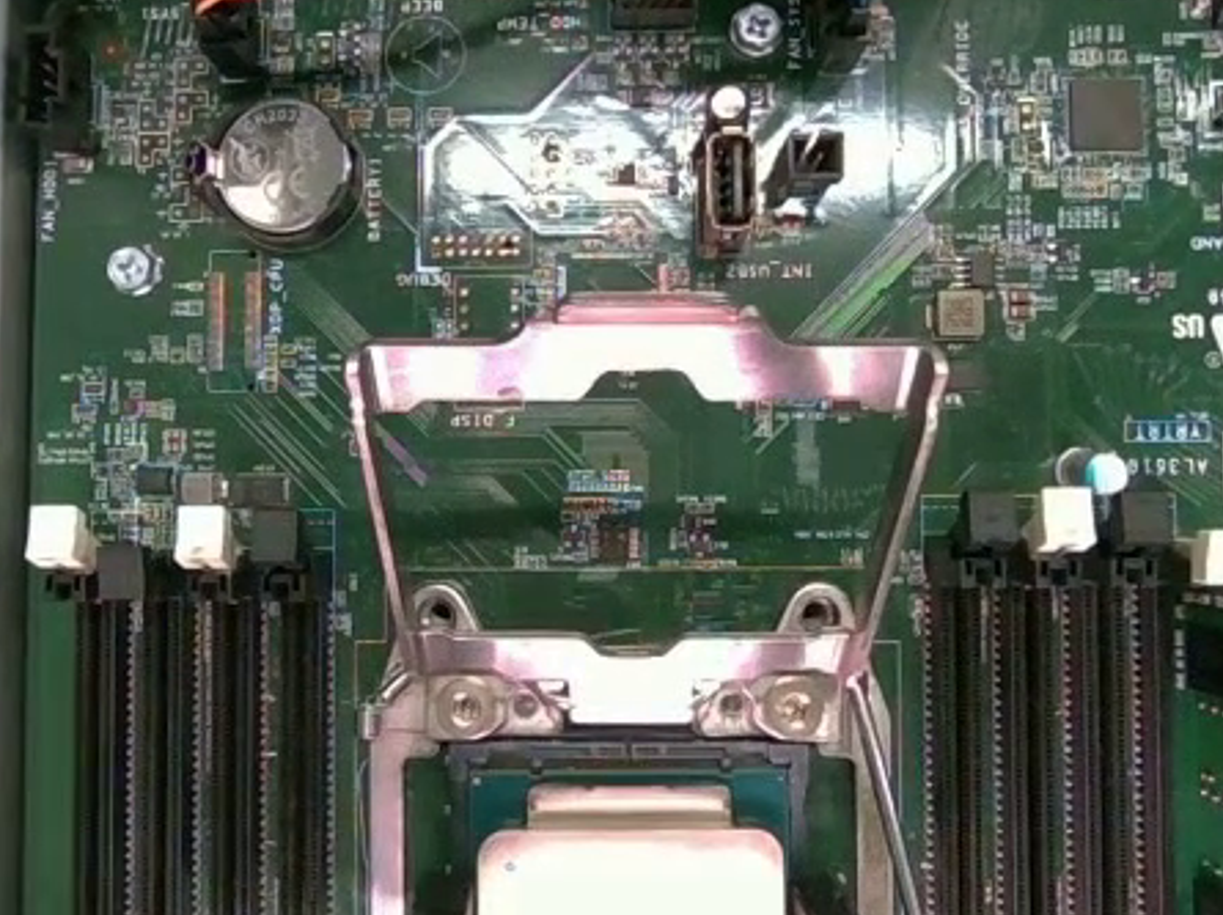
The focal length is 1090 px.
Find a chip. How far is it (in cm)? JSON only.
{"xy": [1103, 108], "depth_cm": 16.1}
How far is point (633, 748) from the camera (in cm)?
15.4
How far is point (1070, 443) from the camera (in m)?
0.159
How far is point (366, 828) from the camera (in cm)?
15.8
